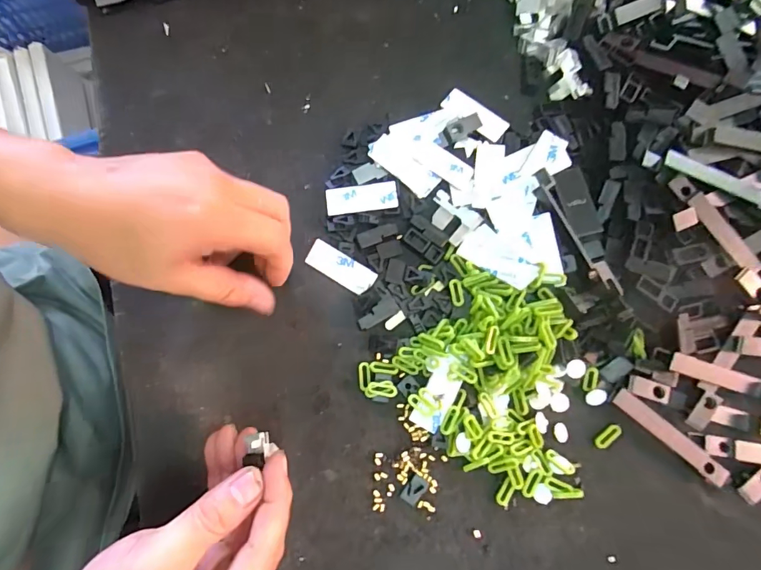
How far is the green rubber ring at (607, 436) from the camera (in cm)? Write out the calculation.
Endpoints: (595, 448), (619, 425)
Real span ≈ 2.2 cm
Apparent span = sqrt((619 - 595)^2 + (448 - 425)^2) = 33 px
Focal length ≈ 420 px
Depth = focal length * real span / apparent span = 420 * 2.2 / 33 = 28.0 cm
